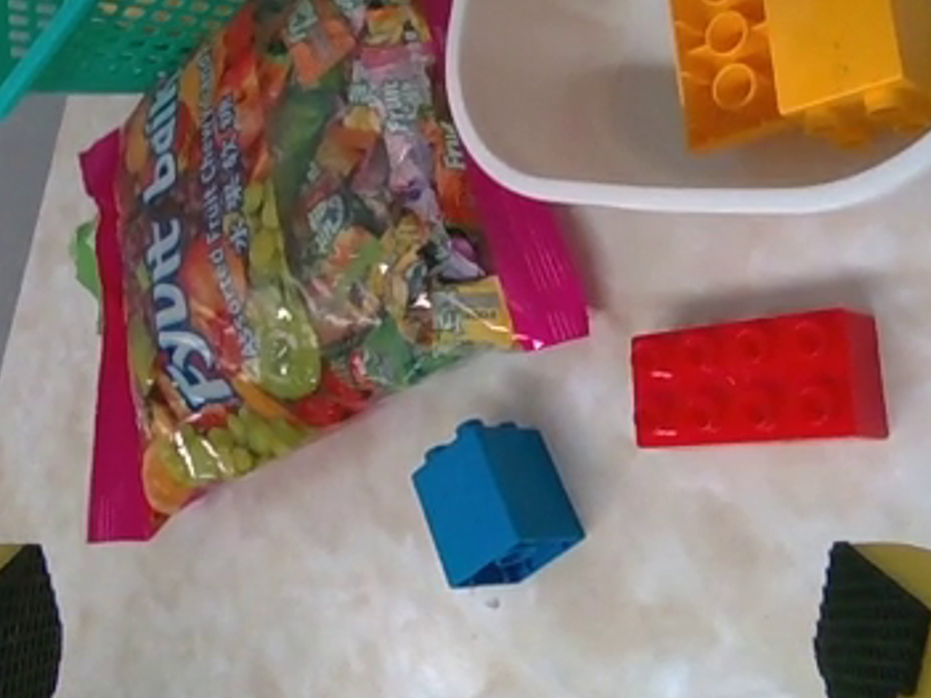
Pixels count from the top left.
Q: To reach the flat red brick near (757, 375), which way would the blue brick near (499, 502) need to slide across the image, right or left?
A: Right.
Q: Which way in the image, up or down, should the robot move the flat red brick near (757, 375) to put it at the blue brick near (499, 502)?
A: Down.
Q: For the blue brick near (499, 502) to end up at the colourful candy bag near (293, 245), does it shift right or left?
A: Left.
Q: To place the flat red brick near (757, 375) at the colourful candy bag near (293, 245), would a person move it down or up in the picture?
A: Up.
